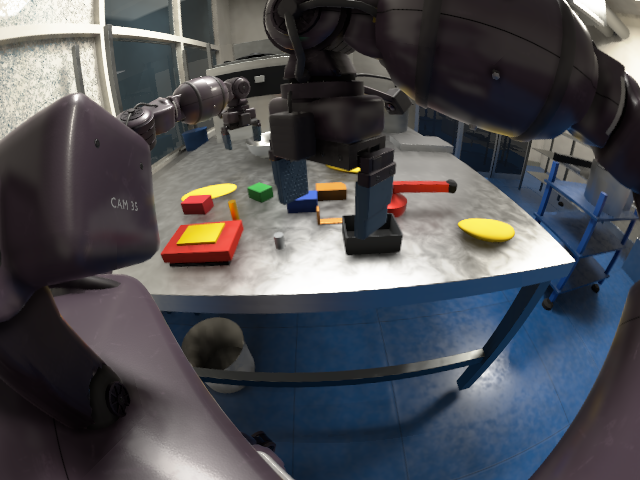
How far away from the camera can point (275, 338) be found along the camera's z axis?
1439 millimetres

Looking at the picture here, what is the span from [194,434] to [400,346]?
4.714ft

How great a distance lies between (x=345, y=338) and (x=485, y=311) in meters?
0.974

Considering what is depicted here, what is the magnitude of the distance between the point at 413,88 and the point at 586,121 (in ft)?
0.410

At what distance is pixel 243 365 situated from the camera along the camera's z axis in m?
1.121

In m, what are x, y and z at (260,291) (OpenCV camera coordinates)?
(-0.120, 0.104, 0.507)

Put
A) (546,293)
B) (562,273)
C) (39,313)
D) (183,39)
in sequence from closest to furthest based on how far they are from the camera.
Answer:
1. (39,313)
2. (562,273)
3. (546,293)
4. (183,39)

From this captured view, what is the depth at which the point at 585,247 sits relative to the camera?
1.025m

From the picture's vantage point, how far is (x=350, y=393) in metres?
1.136

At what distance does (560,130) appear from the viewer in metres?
0.101

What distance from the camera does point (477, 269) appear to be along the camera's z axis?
1.691 ft

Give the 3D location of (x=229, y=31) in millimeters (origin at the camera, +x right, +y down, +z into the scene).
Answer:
(-1346, -3100, 2805)

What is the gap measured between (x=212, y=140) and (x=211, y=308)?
1.738 m

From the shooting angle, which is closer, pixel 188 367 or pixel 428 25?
pixel 428 25

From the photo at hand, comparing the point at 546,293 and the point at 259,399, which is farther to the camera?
the point at 546,293

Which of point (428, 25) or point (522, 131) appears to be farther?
point (522, 131)

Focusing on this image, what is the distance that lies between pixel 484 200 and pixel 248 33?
13.081ft

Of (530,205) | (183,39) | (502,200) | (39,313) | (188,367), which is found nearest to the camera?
(39,313)

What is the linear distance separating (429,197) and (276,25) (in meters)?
0.784

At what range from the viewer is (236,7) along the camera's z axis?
2620 mm

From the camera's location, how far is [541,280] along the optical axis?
51.9 cm

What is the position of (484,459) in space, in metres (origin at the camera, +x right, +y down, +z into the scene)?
(0.769, 1.026, 0.719)

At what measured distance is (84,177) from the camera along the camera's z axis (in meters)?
0.058
